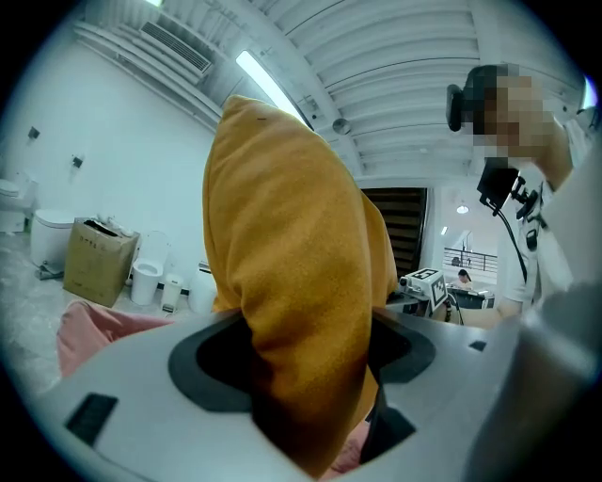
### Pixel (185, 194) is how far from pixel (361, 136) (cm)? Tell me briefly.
Around 258cm.

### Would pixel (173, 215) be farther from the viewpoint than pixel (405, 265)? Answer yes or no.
no

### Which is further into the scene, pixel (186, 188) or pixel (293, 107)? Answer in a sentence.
Pixel (186, 188) is deeper.

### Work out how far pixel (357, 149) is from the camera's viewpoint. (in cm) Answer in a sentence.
That's 182cm.

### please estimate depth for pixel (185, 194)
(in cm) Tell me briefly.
165cm.

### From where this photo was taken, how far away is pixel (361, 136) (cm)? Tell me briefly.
160cm from the camera.

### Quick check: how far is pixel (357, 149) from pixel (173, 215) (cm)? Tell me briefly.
Somewhere around 280cm.

